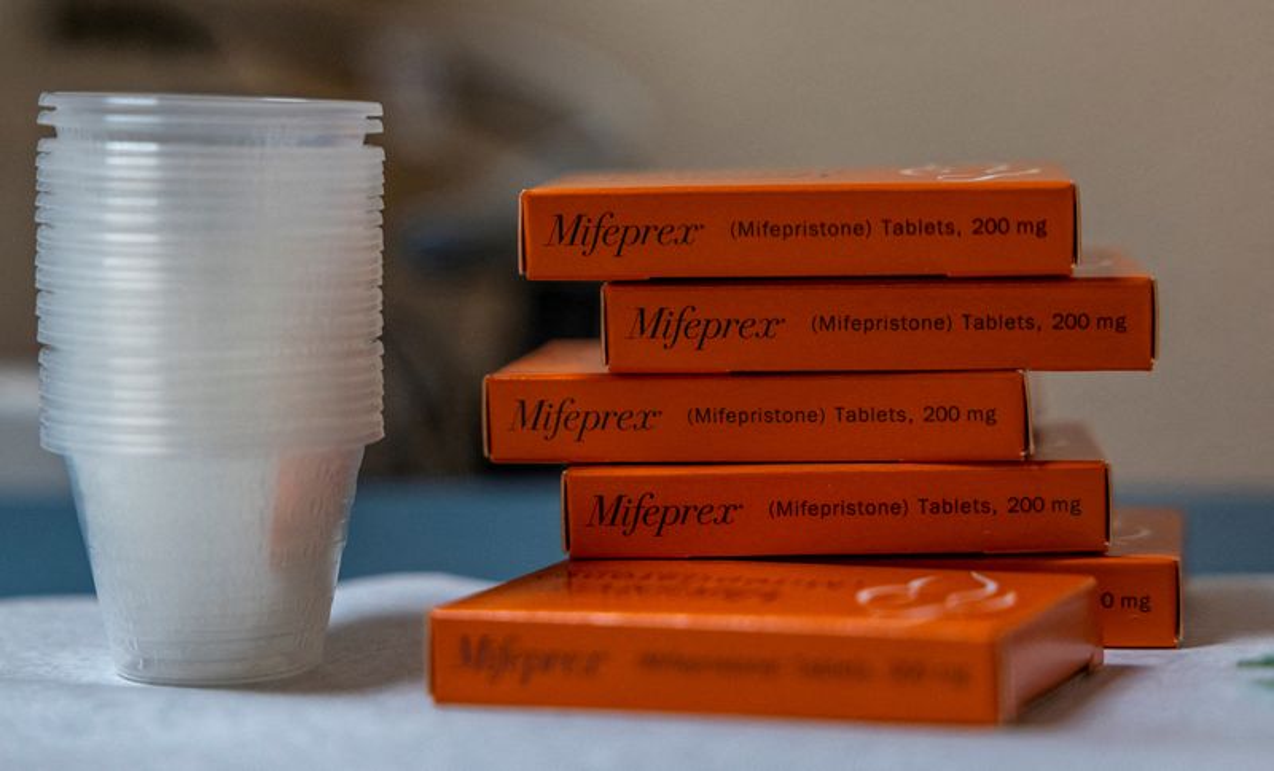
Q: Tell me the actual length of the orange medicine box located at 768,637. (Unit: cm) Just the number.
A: 11.0
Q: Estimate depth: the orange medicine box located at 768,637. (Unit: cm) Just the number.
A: 43.6
